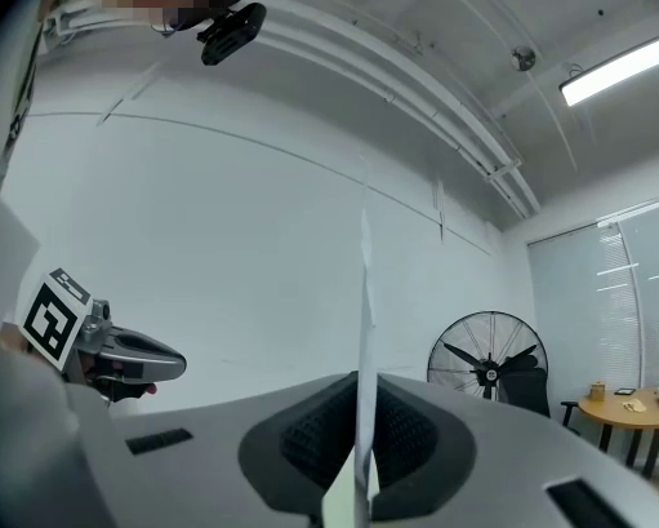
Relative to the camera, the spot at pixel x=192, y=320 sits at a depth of 71cm.
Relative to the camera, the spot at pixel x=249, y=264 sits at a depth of 85cm.
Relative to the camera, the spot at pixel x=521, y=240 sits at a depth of 164cm.
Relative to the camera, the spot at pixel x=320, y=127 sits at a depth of 123cm.
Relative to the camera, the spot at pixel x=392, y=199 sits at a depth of 126cm.
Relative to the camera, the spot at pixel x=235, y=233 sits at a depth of 86cm.
